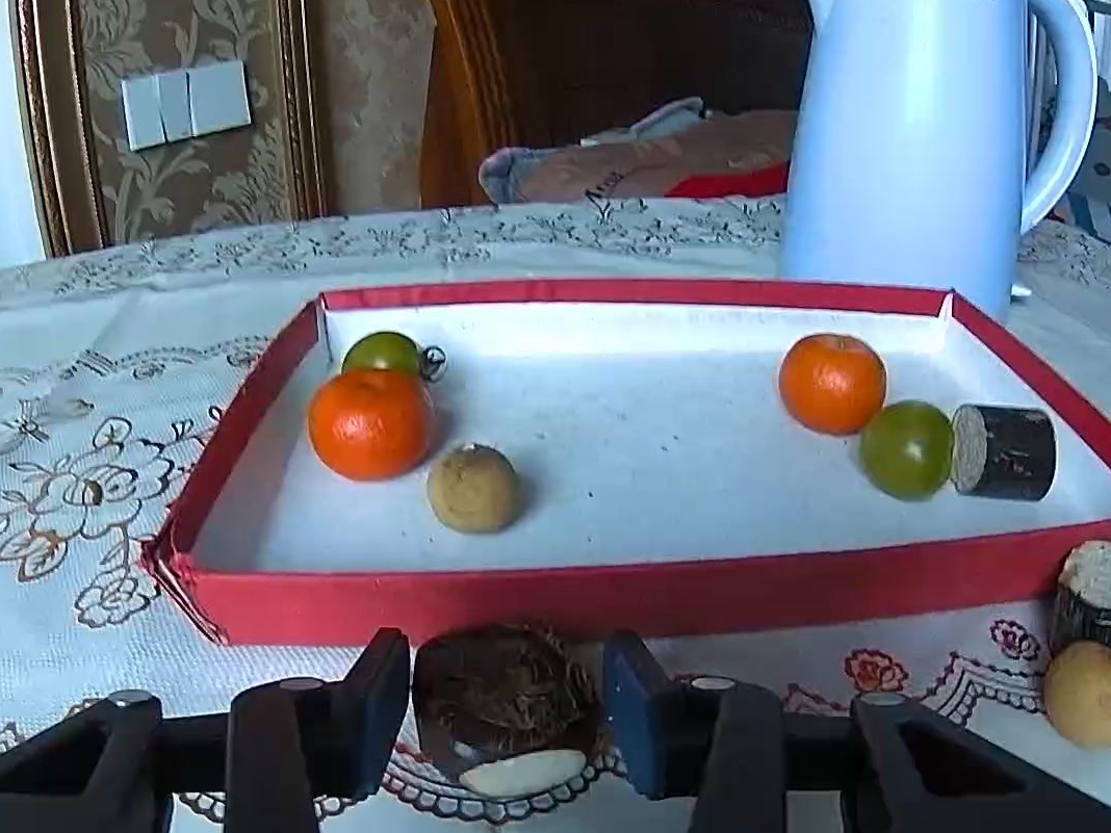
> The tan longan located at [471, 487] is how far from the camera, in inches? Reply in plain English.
I'd say 9.2 inches.
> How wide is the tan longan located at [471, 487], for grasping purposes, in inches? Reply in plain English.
About 1.2 inches.
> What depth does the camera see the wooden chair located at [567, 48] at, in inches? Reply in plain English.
Maybe 49.7 inches.
